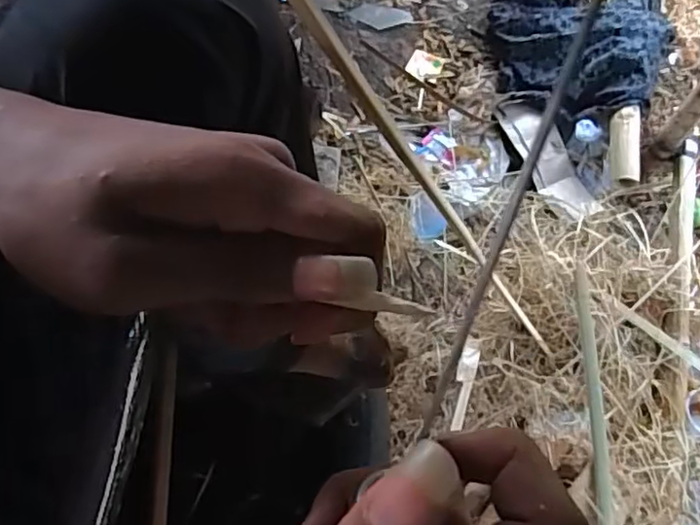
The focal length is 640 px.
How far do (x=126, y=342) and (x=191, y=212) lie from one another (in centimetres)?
41.4

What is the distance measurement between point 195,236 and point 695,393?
3.682 ft

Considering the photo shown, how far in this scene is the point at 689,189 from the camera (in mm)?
1146

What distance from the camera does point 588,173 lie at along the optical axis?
1.284 metres

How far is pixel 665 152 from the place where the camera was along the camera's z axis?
1.191 metres

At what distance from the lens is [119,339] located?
1.818 ft

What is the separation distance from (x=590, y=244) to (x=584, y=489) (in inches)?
21.07

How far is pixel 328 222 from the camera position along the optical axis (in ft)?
0.573

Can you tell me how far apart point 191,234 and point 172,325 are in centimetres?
43.6

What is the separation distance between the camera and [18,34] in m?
0.279

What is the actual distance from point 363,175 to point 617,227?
0.501 metres

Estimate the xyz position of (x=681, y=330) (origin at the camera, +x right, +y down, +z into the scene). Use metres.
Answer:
(0.585, 0.119, 1.049)

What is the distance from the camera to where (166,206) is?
0.572 ft

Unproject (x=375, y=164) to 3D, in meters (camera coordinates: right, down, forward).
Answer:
(0.057, -0.195, 1.249)

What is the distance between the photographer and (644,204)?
1279 mm

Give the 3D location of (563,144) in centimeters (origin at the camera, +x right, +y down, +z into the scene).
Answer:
(44.3, -24.6, 124.7)

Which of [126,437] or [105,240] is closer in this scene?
[105,240]

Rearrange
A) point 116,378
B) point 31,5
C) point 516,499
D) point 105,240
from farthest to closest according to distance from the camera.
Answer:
point 116,378
point 31,5
point 105,240
point 516,499

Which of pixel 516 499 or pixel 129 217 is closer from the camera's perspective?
pixel 516 499

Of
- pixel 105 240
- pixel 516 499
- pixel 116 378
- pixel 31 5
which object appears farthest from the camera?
pixel 116 378

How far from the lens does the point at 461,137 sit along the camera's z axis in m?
1.296

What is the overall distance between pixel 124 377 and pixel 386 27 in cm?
106.2
